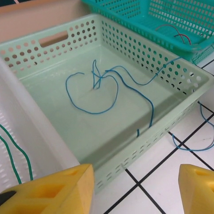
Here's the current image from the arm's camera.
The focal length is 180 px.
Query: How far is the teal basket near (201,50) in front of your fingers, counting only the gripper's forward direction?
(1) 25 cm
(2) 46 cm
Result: 1
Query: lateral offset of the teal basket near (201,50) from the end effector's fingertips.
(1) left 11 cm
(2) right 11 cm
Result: 2
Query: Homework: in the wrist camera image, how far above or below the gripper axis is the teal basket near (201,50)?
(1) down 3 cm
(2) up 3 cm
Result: 2
